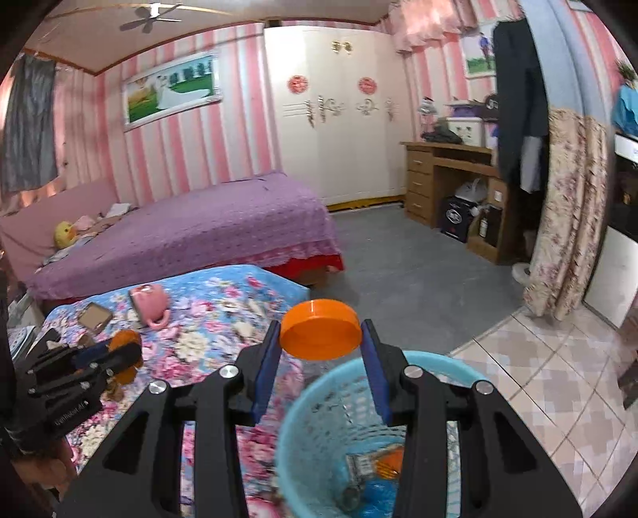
So how far away from us is the spot at pixel (180, 138) in this picture? Give it in meters.
2.3 m.
How far off is the spot at pixel (170, 290) from the spot at pixel (445, 304)? Give it in meters.
approx 1.1 m
Check whether the distance from the camera to the spot at pixel (445, 304) exceeds 3 m. Reply YES or NO.
NO
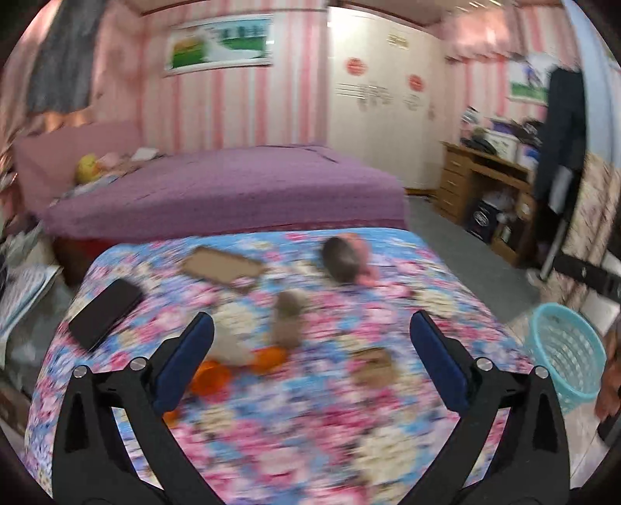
So how far away from us is the spot at pixel (215, 161) in this picture? Give it in meters.
1.5 m.
How far off is the spot at pixel (461, 107) from the spot at pixel (215, 161)? Give it in meters.
approx 2.7 m
Check whether the distance from the camera to the spot at pixel (337, 348) exceeds 0.5 m. Reply YES or NO.
NO
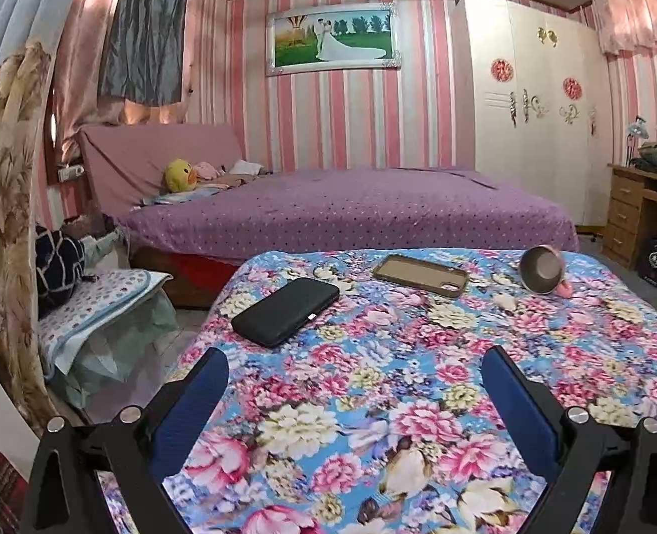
So how far away from us is the spot at pixel (94, 328) in this picture? Give it in meters.
0.5 m.
How far off is the spot at pixel (338, 43) from the spot at pixel (335, 226)? Give it in meters.
approx 2.4 m
Check whether the distance from the camera to the spot at pixel (323, 216) exceeds 3 m. Reply YES or NO.
NO
